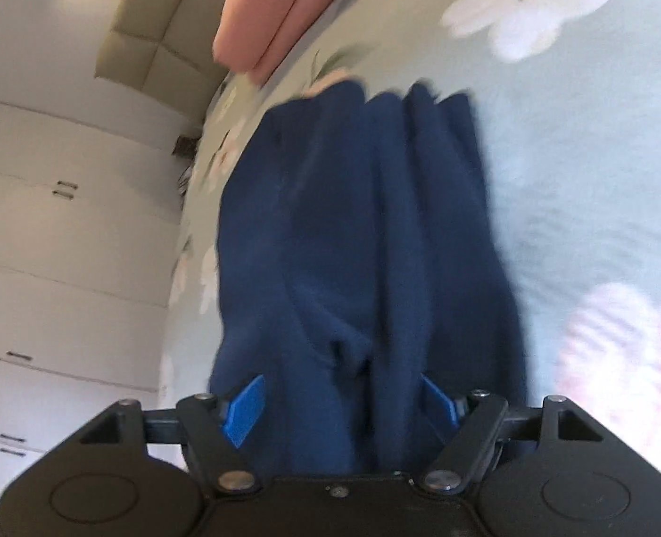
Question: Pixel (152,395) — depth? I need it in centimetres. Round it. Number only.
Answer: 141

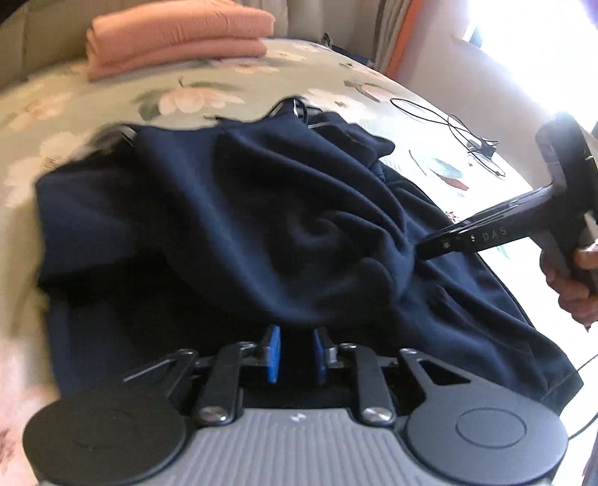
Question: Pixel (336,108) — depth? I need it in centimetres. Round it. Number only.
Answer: 51

